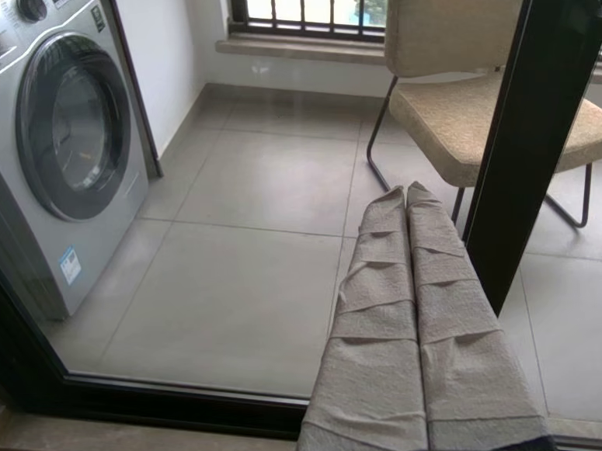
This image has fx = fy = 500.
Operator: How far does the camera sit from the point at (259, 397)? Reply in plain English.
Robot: The camera is separated from the point at (259, 397) by 110.0 centimeters.
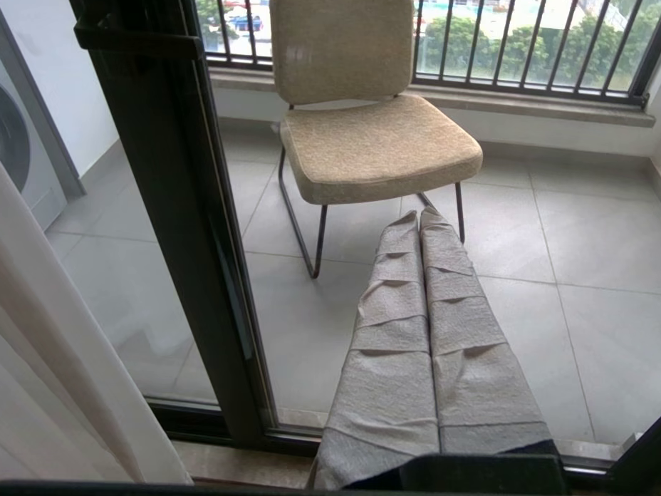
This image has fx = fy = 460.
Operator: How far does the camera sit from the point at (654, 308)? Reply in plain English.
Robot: The camera is separated from the point at (654, 308) by 143.3 centimeters.
